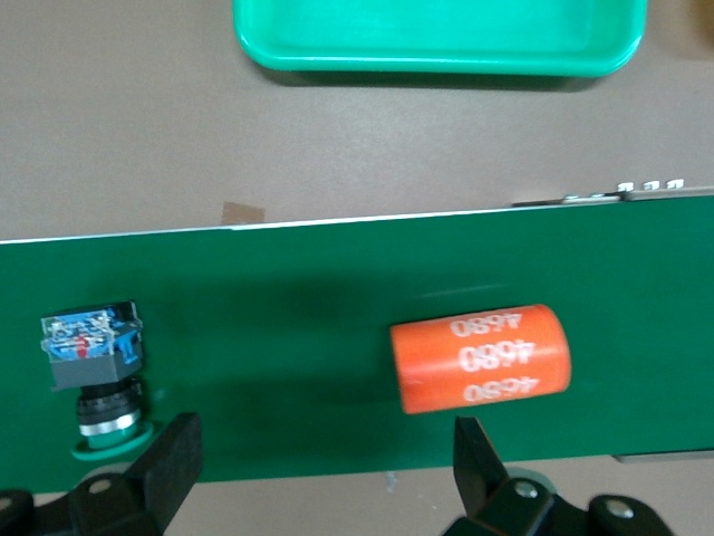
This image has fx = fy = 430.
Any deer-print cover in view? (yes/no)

no

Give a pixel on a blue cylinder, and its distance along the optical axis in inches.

I don't see any blue cylinder in this image.

Point to the button, then give the depth in inches.

[99, 370], 9 inches

Depth to the spot at pixel [209, 66], please. Round it. Reply in plain English.

11 inches from the camera.

Find a cylinder. Give the pixel, then the depth in inches.

[479, 359], 8 inches

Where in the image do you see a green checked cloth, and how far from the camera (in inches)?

I can't find the green checked cloth in this picture.

How long would a straight line from the spot at pixel [694, 36] to the spot at pixel [95, 27] be? Round it. Reply in plain English.

Close to 16 inches.

